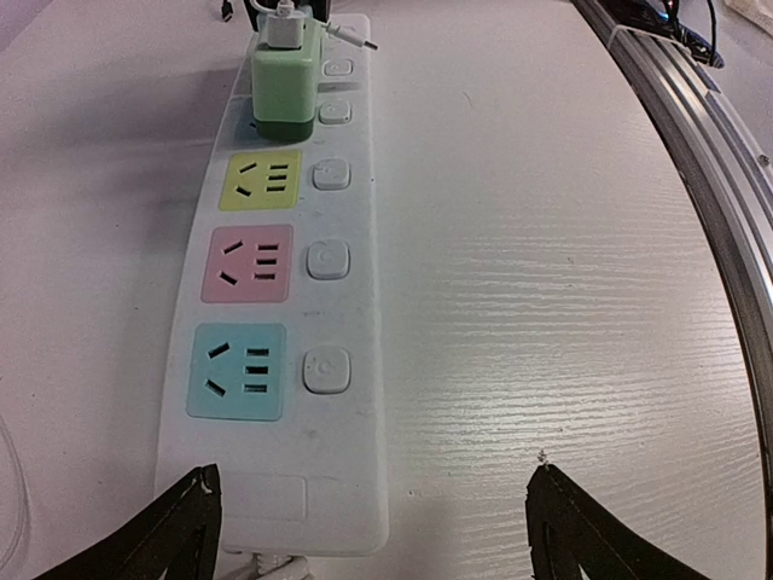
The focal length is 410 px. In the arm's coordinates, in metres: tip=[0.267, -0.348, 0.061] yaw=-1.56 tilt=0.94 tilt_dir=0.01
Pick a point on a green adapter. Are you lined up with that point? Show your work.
Green adapter: at (285, 73)
Where the gripper would land, going straight down: (374, 495)
Error right in the image: about -0.034 m
Error up in the image: about 0.143 m
Image right, in the arm's axes = (cos(yaw), sin(yaw)) = (cos(-1.56), sin(-1.56)) = (0.011, -1.000)
Image up, in the arm's axes = (-sin(yaw), cos(yaw)) = (1.000, 0.011)
Move = error right * image right + error up * image up = -0.034 * (0.011, -1.000) + 0.143 * (1.000, 0.011) = (0.143, 0.036) m
Target = tip + move = (0.267, -0.348) + (0.143, 0.036) = (0.410, -0.312) m
Distance to move = sqrt(0.143^2 + 0.036^2) = 0.147 m
Lined up (within 0.02 m)? 0.147 >= 0.02, so no
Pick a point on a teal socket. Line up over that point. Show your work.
Teal socket: at (237, 359)
Where the gripper would land, going straight down: (374, 495)
Error right in the image: about -0.047 m
Error up in the image: about 0.044 m
Image right, in the arm's axes = (cos(yaw), sin(yaw)) = (cos(-1.56), sin(-1.56)) = (0.011, -1.000)
Image up, in the arm's axes = (-sin(yaw), cos(yaw)) = (1.000, 0.011)
Move = error right * image right + error up * image up = -0.047 * (0.011, -1.000) + 0.044 * (1.000, 0.011) = (0.043, 0.047) m
Target = tip + move = (0.267, -0.348) + (0.043, 0.047) = (0.310, -0.301) m
Distance to move = sqrt(0.043^2 + 0.047^2) = 0.064 m
Lined up before the move (within 0.02 m)? 0.064 >= 0.02, so no
